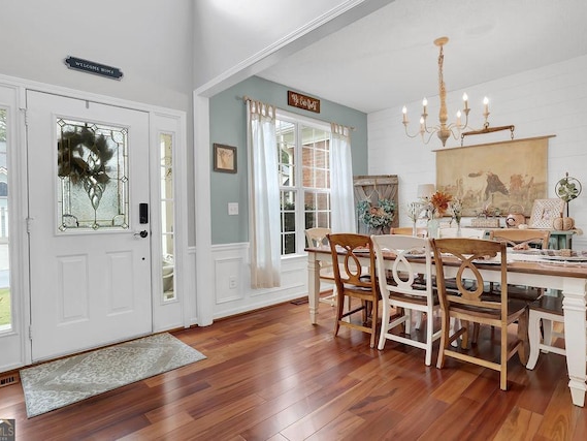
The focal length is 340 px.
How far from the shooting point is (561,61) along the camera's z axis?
4137mm

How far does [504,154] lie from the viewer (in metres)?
4.57

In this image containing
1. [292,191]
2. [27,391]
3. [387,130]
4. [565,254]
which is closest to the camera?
[27,391]

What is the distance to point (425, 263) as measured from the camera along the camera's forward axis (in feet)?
8.76

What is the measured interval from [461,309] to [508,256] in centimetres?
64

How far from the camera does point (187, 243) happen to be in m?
3.43

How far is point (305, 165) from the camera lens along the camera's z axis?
497cm

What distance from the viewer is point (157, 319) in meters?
3.27

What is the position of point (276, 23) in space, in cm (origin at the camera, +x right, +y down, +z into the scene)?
(-12, -145, 253)

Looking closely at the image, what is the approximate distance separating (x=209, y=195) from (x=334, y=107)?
2.72 meters

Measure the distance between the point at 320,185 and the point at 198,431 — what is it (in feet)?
12.7

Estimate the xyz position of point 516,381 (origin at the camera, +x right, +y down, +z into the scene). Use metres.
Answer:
(1.47, 1.07, 2.34)

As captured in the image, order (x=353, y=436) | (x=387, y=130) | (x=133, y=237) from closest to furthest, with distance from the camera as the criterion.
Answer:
1. (x=353, y=436)
2. (x=133, y=237)
3. (x=387, y=130)

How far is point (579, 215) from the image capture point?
4.08 m

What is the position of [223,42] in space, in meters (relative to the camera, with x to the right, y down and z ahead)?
(-0.63, -1.59, 3.05)

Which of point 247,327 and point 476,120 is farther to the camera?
point 476,120

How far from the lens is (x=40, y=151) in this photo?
2.59 m

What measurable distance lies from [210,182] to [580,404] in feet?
11.1

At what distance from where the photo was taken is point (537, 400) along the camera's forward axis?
2.11 meters

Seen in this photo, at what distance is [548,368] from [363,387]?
1.38 meters

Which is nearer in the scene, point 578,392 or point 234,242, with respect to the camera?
point 578,392

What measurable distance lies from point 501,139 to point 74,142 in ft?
16.1

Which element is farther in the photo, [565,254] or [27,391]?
[565,254]
